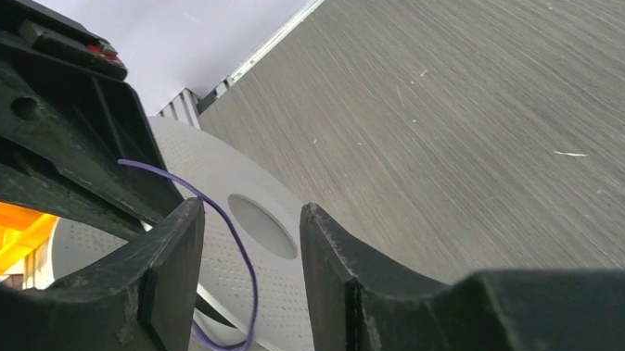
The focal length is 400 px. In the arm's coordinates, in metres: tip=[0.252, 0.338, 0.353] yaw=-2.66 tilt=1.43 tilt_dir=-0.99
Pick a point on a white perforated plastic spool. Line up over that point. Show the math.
White perforated plastic spool: pixel (201, 159)
Going straight down, the gripper lands at: (449, 320)
Offset right in the picture ≈ -0.069 m
Offset up in the picture ≈ 0.067 m
Picture right, in the arm's axes = (cos(yaw), sin(yaw)) = (cos(-2.66), sin(-2.66)) = (-0.886, -0.463)
Picture up, in the arm's axes = (-sin(yaw), cos(yaw)) = (0.463, -0.886)
Move = offset right × picture right + offset up × picture up = -0.069 × (-0.886, -0.463) + 0.067 × (0.463, -0.886) = (0.092, -0.027) m
Target = tip + move = (0.252, 0.338) + (0.092, -0.027) = (0.344, 0.311) m
Distance to move = √(0.092² + (-0.027)²) = 0.096 m
Already lined up (within 0.02 m)? 0.096 ≥ 0.02, so no
